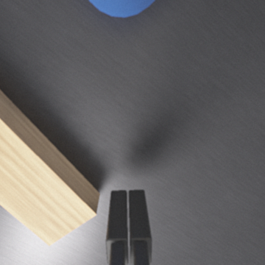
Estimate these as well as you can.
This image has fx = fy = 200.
Depth to the surface at x=230, y=129, please.
around 12.8 cm
Give me the depth of the surface at x=199, y=1.
around 10.6 cm
How far does the camera sit from the surface at x=166, y=64?
around 11.4 cm
Can you tell me which is farther away, the surface at x=66, y=109 or the surface at x=212, y=247?
the surface at x=212, y=247
How far off is the surface at x=223, y=121 from whoever took this picture?
around 12.7 cm
Depth to the surface at x=242, y=222, please.
around 15.2 cm
